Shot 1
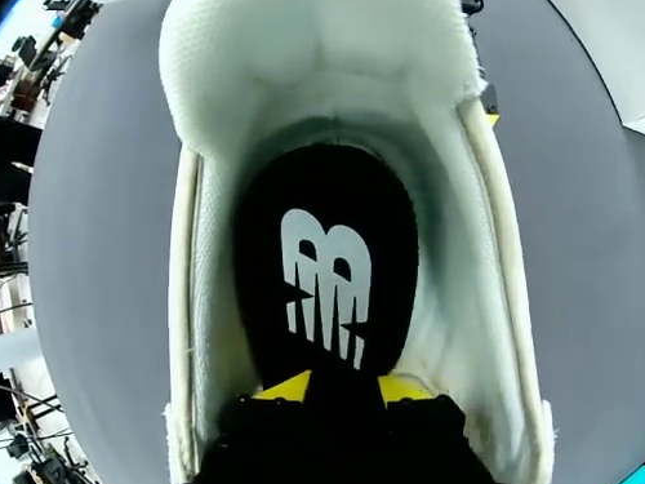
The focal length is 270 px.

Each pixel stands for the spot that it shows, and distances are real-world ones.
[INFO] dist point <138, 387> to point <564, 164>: 13.1 inches.
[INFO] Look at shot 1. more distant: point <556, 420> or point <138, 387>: Point <138, 387>.
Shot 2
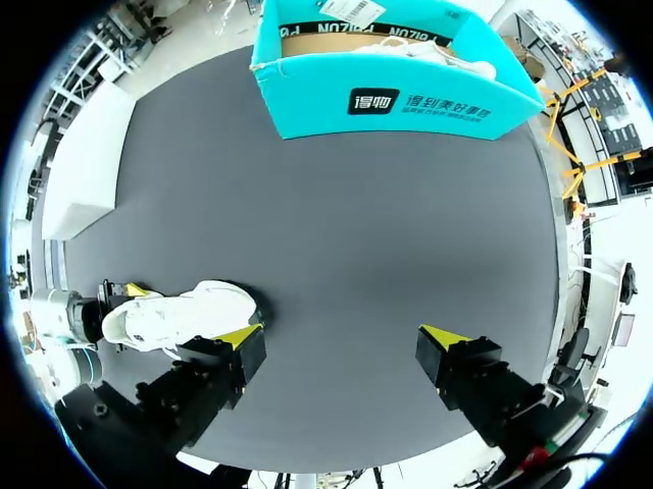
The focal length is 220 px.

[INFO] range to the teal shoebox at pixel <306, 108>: 8.3 inches.
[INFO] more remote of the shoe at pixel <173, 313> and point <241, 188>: Point <241, 188>.
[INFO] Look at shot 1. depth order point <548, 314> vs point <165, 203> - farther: Point <165, 203>.
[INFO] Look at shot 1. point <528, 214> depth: 4.5 inches.
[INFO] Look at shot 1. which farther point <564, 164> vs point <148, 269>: Point <148, 269>.
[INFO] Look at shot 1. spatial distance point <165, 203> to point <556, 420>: 11.6 inches.
